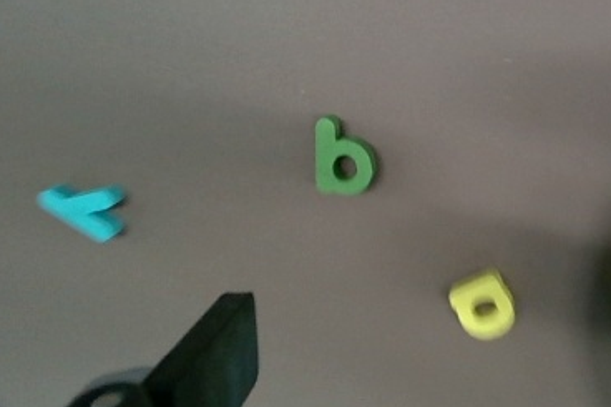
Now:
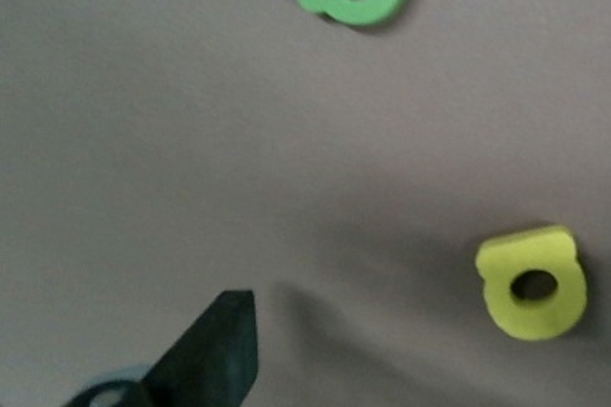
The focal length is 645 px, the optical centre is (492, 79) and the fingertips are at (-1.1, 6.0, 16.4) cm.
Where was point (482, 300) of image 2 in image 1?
[458, 320]
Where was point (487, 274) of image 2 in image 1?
[457, 307]
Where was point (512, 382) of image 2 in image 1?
[485, 361]
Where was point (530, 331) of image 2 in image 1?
[487, 335]
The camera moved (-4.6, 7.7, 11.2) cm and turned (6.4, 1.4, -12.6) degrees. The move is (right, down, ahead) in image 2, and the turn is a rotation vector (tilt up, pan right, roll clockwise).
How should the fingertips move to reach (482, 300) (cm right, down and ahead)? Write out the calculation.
Same point in image 1: (458, 320)
Lens distortion: small
Corrected for the turn = (458, 320) rotated by (-6.4, -1.4, 12.6) degrees = (378, 390)
Disparity in x = 378 - 482 = -104 px
Pixels from centre = 378 - 492 = -114 px
Depth = (focal length · move right - pixels from centre · move ahead) / disparity = (645 · (-4.6) - (-114) · 11.2) / (-104) = (-2967 - (-1276.8)) / (-104) = -1690.2 / (-104) = 16.3 cm
Right of the camera = (x - centre x) · depth / focal length = (482 - 492) · 16.3 / 645 = -0.3 cm
Down from the camera = (y - centre y) · depth / focal length = (300 - 79) · 16.3 / 645 = 5.6 cm
From the fingertips = (right, down, depth) - fingertips = (-0.3, 5.6, 16.3) - (-1.1, 6.0, 16.4) = (0.8, -0.4, -0.1) cm
Would closing now pinch that exact spot? yes
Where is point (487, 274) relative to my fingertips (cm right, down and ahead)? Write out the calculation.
Same point in image 1: (457, 307)
Lens distortion: small
Corrected for the turn = (457, 307) rotated by (-6.4, -1.4, 12.6) degrees = (380, 376)
Disparity in x = 380 - 487 = -107 px
Pixels from centre = 380 - 492 = -112 px
Depth = (focal length · move right - pixels from centre · move ahead) / disparity = (645 · (-4.6) - (-112) · 11.2) / (-107) = (-2967 - (-1254.4)) / (-107) = -1712.6 / (-107) = 16.0 cm
Right of the camera = (x - centre x) · depth / focal length = (487 - 492) · 16.0 / 645 = -0.1 cm
Down from the camera = (y - centre y) · depth / focal length = (274 - 79) · 16.0 / 645 = 4.8 cm
From the fingertips = (right, down, depth) - fingertips = (-0.1, 4.8, 16.0) - (-1.1, 6.0, 16.4) = (1.0, -1.2, -0.4) cm
Would closing now pinch that exact spot? maybe
